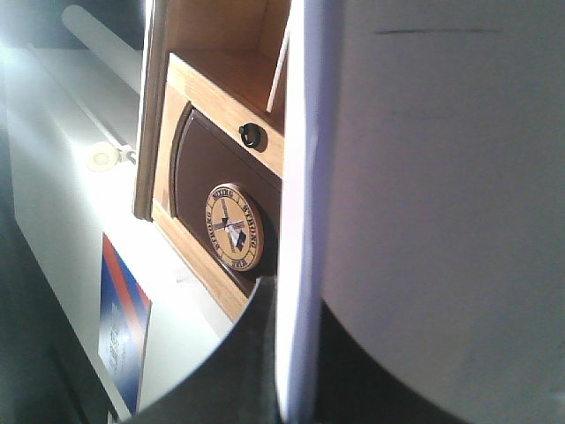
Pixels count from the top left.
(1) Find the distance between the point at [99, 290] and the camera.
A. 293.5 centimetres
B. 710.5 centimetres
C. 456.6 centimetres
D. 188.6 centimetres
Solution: D. 188.6 centimetres
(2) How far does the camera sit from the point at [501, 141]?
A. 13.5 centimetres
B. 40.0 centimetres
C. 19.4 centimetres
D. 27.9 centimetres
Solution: C. 19.4 centimetres
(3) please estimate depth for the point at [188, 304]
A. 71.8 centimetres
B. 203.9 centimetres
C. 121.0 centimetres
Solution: C. 121.0 centimetres
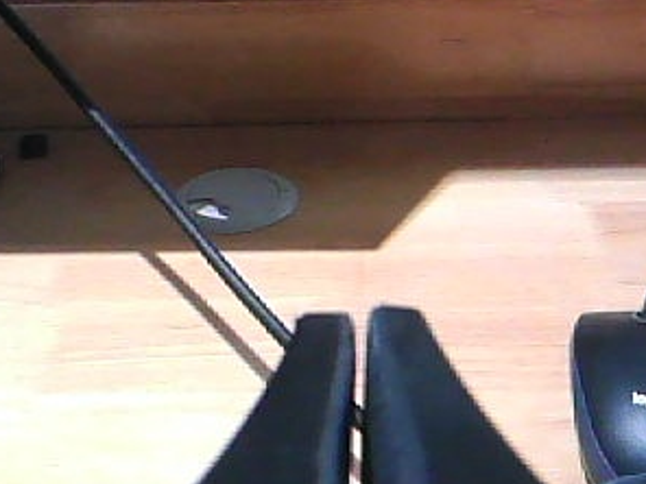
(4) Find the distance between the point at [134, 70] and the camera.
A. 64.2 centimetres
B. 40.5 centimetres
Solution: A. 64.2 centimetres
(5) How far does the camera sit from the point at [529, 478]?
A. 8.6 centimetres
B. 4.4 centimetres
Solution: A. 8.6 centimetres
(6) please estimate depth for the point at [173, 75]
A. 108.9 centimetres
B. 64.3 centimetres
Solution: B. 64.3 centimetres
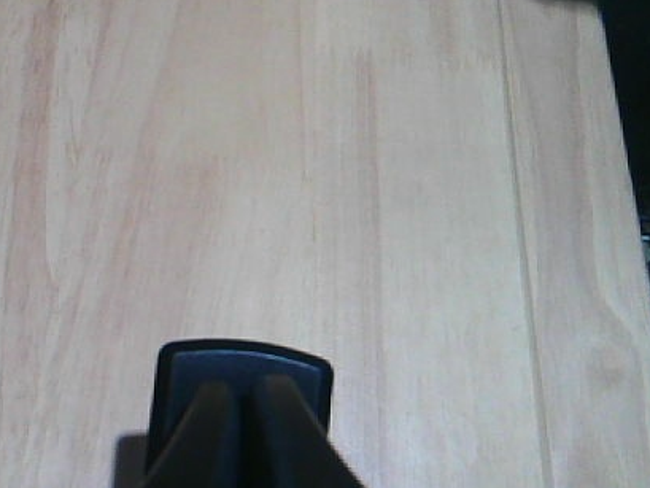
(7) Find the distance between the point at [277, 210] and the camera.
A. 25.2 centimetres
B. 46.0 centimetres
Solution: A. 25.2 centimetres
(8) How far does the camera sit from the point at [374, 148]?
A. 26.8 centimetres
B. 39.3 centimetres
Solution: A. 26.8 centimetres
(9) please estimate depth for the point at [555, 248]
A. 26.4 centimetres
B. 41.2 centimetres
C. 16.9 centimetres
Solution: A. 26.4 centimetres
